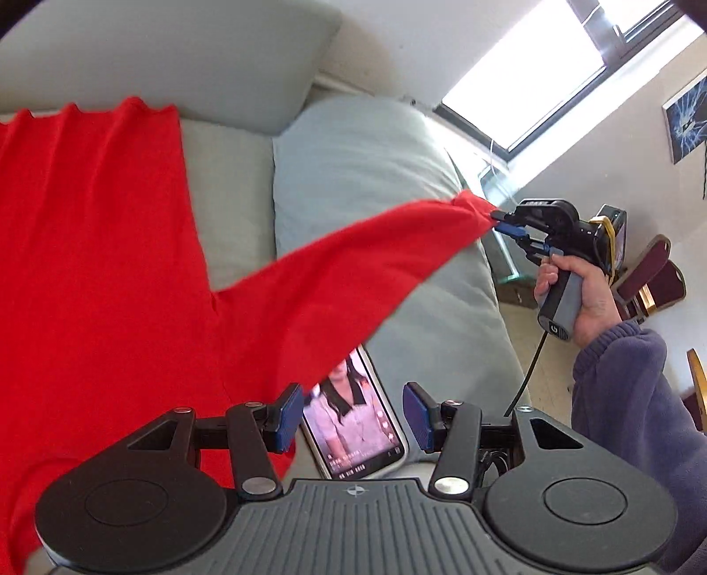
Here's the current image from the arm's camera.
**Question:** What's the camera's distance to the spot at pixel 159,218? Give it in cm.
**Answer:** 30.6cm

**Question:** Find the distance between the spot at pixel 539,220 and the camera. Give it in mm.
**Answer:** 341mm

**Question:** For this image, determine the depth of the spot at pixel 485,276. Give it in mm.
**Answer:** 414mm

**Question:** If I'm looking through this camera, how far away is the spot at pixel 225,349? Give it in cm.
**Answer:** 27.0cm

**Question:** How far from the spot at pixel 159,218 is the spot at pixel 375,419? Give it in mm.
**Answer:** 313mm

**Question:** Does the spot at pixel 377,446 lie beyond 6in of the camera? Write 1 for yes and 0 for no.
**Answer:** 1

